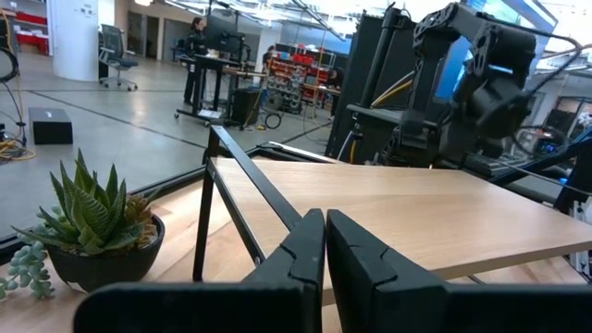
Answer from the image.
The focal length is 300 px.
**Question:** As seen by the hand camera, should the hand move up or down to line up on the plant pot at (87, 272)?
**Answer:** down

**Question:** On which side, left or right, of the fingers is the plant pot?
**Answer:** left

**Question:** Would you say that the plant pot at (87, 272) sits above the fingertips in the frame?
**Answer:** no

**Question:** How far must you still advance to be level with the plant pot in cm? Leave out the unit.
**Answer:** 14.1

